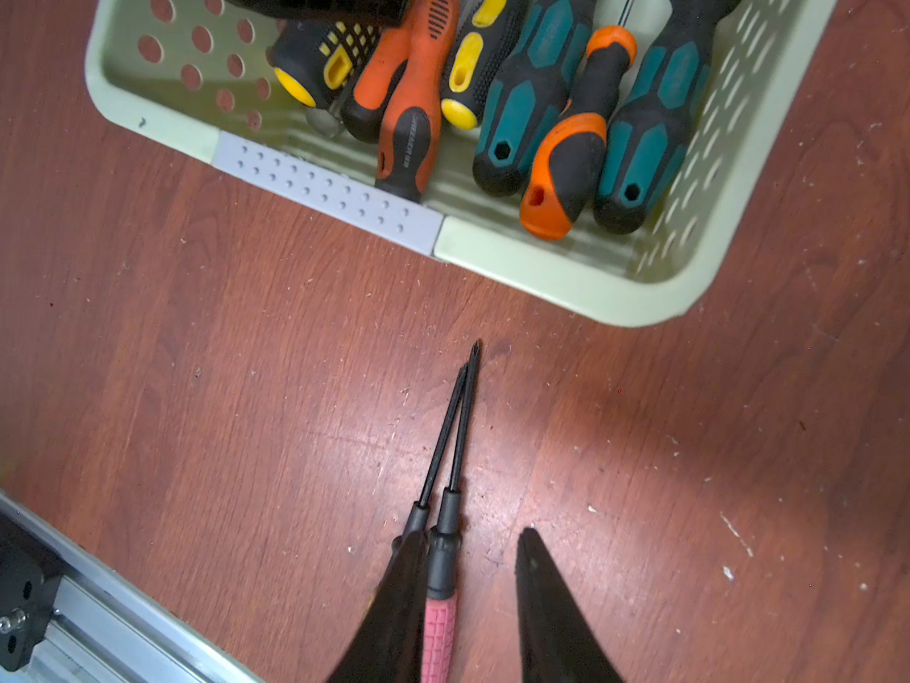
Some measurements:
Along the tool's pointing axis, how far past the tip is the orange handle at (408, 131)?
125 millimetres.

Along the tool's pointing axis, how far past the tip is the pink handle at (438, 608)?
37 millimetres.

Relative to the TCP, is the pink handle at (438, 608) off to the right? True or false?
false

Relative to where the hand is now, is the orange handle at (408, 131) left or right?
My answer: left.

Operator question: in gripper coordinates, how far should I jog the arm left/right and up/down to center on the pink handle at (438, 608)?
Shift 19 millimetres to the left and 84 millimetres down.

